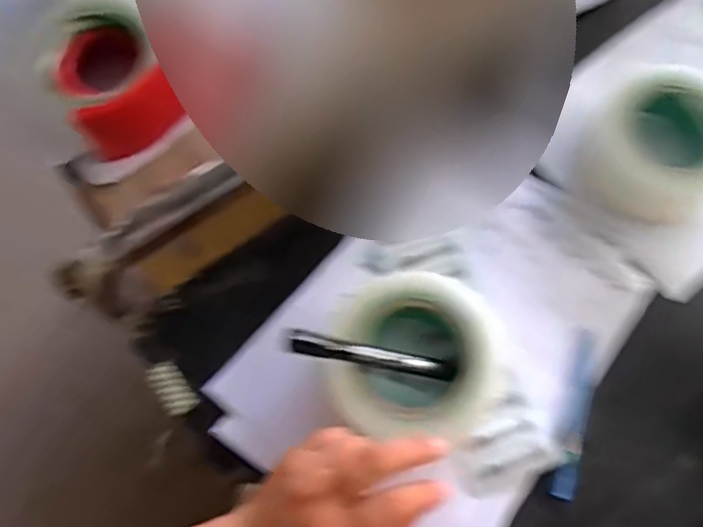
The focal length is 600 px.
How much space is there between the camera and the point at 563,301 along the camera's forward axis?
46.9cm

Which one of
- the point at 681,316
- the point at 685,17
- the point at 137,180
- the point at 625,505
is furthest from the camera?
the point at 685,17

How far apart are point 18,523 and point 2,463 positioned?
251 mm

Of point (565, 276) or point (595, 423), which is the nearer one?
point (595, 423)

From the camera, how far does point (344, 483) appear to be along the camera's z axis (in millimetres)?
344

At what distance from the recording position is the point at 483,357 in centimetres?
40.9

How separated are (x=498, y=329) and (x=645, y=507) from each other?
16.9 centimetres

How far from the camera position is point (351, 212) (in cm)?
46.0

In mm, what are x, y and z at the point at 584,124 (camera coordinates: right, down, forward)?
(203, -121, 507)

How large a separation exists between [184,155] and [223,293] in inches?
4.59

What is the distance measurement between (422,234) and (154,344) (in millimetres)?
228

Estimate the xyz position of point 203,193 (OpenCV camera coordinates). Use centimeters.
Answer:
(-11.2, -5.3, 47.7)

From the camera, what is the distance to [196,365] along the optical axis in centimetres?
47.6

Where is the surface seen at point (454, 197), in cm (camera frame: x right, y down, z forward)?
(8.6, -5.5, 49.4)

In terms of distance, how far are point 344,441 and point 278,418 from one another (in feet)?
0.361

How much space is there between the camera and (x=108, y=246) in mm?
434

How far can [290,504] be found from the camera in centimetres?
35.2

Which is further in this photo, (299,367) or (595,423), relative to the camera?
(299,367)

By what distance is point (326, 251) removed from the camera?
48.9 centimetres

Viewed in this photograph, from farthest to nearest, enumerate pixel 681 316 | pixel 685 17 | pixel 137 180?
pixel 685 17 → pixel 137 180 → pixel 681 316

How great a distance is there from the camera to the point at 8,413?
1497 millimetres

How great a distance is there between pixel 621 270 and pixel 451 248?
142 mm

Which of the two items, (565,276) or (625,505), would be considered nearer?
(625,505)
